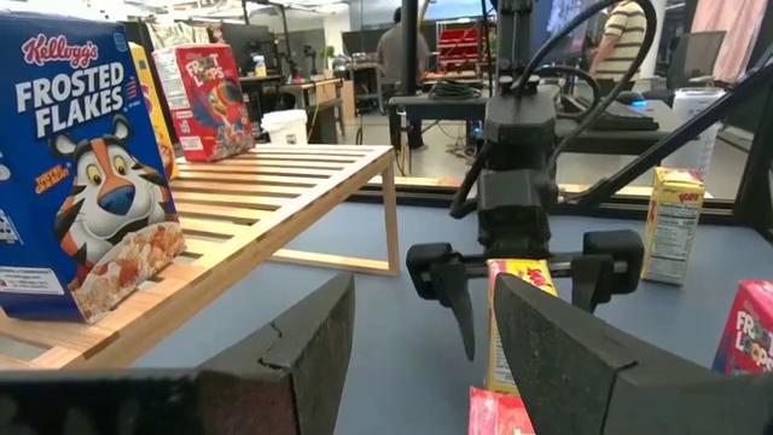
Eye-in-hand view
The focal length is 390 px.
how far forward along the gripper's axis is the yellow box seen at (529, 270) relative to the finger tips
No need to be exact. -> About 143 millimetres
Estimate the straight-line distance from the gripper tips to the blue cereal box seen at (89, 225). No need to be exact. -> About 148 millimetres
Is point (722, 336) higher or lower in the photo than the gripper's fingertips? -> Lower
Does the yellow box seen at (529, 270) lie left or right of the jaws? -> Right
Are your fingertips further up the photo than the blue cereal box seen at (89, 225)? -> No
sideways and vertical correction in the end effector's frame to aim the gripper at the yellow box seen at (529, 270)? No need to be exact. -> 85 millimetres to the right and 67 millimetres down
